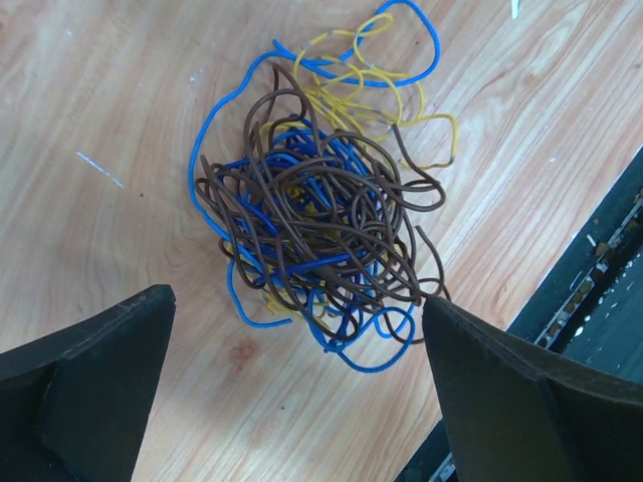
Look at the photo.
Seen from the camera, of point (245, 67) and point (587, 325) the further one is point (587, 325).
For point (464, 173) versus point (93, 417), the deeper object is point (464, 173).
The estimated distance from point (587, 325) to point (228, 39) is 23.9 cm.
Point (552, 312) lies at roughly 26.1 cm from the camera.
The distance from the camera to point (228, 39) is 17.6 cm.
